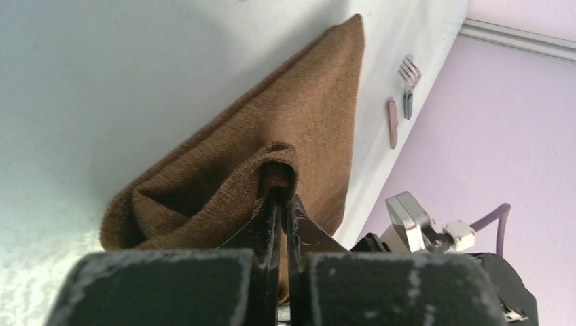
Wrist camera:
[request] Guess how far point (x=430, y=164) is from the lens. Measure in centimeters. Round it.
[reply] 70cm, roughly.
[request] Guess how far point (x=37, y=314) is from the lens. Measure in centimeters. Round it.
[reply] The camera is 9cm from point (x=37, y=314).
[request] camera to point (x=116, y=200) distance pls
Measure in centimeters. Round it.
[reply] Estimated at 10cm.
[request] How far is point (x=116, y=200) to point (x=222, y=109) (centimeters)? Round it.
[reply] Just about 5cm.
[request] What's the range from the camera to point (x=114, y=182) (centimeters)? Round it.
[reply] Estimated at 9cm.
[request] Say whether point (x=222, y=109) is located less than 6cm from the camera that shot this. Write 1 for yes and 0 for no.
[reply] 0
